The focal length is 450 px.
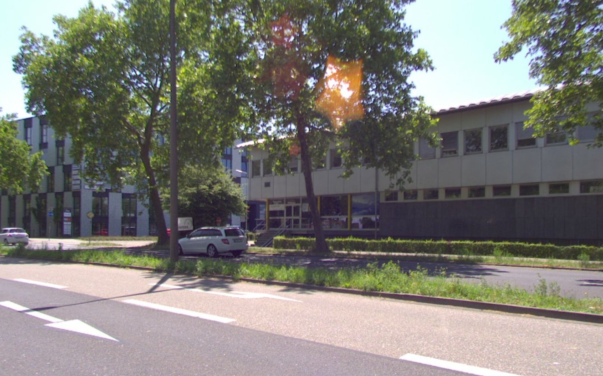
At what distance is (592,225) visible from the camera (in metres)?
23.8

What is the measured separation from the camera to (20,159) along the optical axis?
51.9m

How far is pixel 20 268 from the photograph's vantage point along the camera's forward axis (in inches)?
665

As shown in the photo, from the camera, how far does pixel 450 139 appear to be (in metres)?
29.0

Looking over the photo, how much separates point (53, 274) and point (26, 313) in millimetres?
7401

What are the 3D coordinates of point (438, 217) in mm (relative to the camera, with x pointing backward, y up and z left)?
(-29469, -1882, -8869)

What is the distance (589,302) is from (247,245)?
602 inches

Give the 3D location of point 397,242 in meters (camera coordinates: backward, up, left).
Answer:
(-31.44, -3.70, -6.67)

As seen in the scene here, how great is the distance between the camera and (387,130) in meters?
23.5

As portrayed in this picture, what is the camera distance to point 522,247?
21.3 meters

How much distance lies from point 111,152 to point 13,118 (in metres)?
36.7

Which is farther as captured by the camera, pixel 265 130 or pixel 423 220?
pixel 423 220

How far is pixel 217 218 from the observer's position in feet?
152

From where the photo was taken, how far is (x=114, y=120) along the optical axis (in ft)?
88.4

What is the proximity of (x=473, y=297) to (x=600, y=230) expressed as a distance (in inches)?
773

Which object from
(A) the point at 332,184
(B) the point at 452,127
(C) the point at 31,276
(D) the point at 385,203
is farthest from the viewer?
(A) the point at 332,184

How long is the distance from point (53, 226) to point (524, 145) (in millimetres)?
56975

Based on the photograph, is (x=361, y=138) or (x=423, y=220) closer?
(x=361, y=138)

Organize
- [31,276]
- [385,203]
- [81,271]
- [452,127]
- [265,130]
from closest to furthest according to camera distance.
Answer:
[31,276] → [81,271] → [265,130] → [452,127] → [385,203]

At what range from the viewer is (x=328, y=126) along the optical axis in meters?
20.6

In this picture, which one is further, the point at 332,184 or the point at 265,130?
the point at 332,184

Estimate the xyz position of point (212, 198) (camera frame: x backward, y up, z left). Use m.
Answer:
(-44.42, -0.99, 8.75)

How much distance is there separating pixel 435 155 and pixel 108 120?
19839 mm
